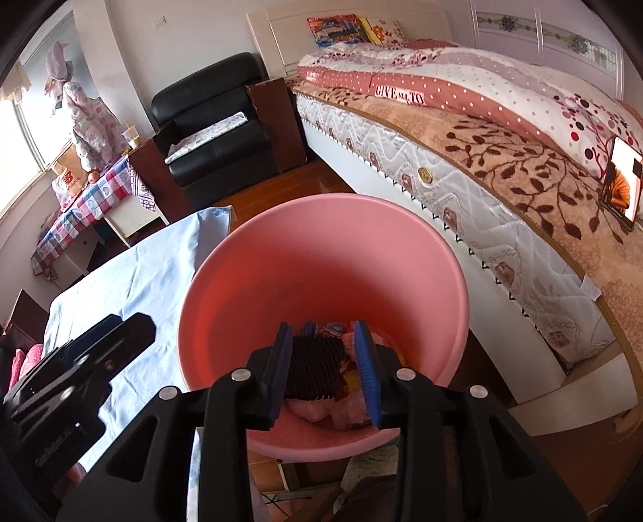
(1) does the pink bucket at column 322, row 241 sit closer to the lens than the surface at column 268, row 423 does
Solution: No
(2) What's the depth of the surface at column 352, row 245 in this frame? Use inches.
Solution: It's 10.1 in away.
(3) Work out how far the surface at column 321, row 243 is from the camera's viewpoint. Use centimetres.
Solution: That's 26.6 cm.
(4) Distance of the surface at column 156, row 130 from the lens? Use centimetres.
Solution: Estimated at 133.0 cm.
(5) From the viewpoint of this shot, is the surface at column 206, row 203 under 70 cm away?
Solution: No
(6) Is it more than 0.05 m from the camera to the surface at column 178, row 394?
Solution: Yes
